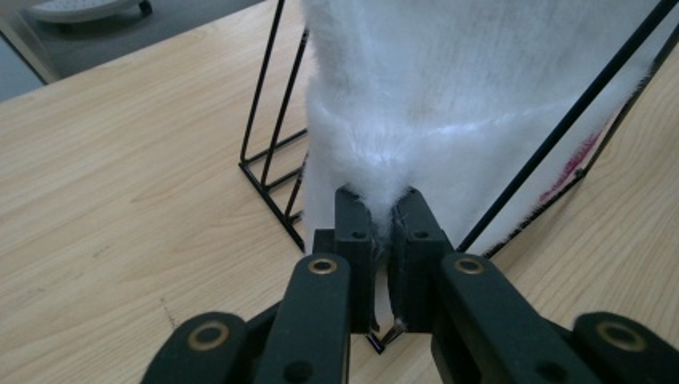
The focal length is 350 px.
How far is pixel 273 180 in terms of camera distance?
0.249 metres

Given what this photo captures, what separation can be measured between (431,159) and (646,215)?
21.6 cm

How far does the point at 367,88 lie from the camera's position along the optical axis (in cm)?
9.1

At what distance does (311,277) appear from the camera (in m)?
0.067

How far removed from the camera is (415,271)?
77 mm

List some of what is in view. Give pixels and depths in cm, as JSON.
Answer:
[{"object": "white fabric", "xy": [449, 96], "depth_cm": 10.3}]

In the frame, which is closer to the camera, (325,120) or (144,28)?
(325,120)

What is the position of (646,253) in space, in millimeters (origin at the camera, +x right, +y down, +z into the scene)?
(187, 37, 210)

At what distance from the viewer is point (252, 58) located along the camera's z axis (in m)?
0.336

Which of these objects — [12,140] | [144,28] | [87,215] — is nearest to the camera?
[87,215]

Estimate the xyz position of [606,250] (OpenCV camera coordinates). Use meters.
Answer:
(0.164, 0.036, 0.212)

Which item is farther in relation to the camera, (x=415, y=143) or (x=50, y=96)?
(x=50, y=96)

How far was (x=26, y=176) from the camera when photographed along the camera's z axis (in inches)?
10.07

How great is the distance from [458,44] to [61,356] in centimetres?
24.0

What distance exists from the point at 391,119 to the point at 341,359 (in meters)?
0.064

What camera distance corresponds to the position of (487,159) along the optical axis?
11.4 centimetres

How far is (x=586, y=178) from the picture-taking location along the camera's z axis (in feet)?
0.800
